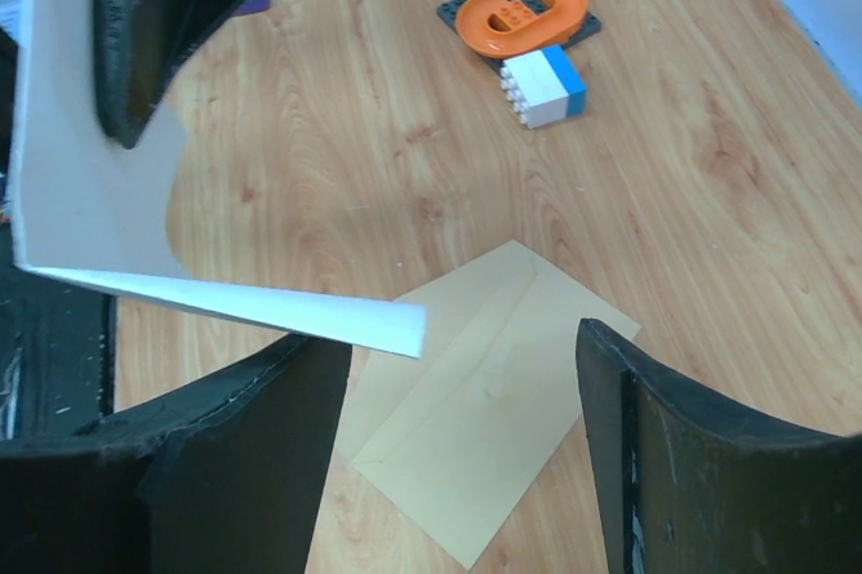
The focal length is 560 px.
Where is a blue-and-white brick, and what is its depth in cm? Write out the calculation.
Location: (543, 87)
Edges: (532, 51), (554, 121)
Size in pixels = √((554 - 532)² + (121 - 51)²) = 73 px
Real size ≈ 7.2 cm
Depth = focal length × real size / size in pixels = 560 × 7.2 / 73 = 55.2 cm
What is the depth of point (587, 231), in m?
0.48
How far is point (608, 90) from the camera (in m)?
0.55
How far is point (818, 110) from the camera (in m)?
0.54
